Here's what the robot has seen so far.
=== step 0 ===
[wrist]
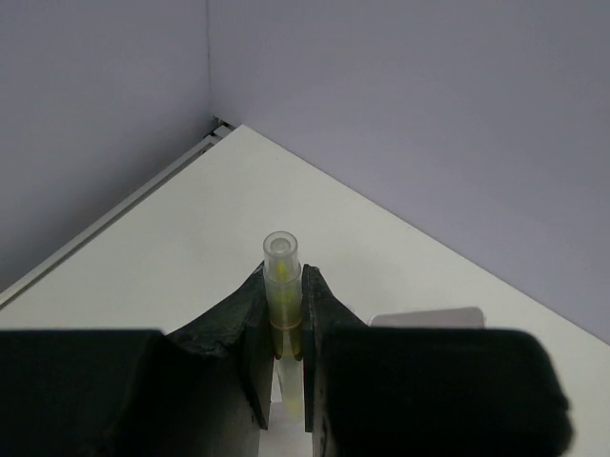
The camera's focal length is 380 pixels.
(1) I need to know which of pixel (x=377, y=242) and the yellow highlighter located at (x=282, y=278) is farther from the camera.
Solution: pixel (x=377, y=242)
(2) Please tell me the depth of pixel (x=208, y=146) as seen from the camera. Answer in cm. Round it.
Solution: 54
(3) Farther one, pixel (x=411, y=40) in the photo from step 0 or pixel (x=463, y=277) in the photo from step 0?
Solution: pixel (x=463, y=277) in the photo from step 0
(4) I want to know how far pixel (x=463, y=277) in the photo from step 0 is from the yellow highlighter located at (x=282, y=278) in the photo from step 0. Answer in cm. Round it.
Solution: 41
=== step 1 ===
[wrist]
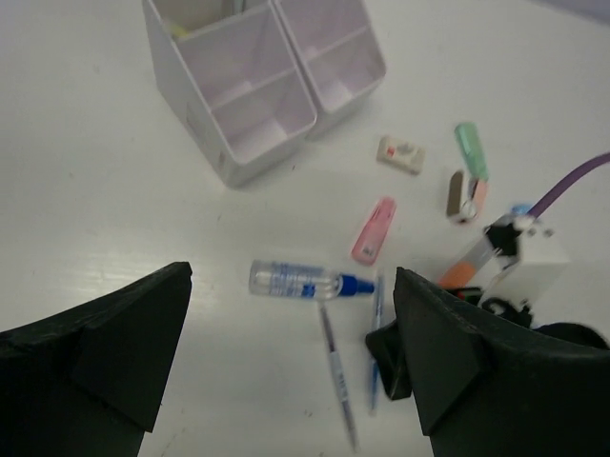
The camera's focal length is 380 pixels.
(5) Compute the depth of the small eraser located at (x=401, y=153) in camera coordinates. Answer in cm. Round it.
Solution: 44
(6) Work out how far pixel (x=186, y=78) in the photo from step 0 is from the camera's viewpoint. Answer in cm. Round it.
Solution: 48
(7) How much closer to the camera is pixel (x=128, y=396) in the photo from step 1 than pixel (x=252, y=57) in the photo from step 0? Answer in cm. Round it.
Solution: 36
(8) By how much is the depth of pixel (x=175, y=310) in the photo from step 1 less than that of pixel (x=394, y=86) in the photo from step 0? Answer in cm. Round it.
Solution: 25
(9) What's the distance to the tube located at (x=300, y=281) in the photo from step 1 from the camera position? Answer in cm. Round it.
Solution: 37
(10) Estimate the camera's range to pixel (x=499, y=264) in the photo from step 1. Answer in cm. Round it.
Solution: 27
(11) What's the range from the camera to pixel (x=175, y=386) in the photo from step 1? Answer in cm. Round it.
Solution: 33
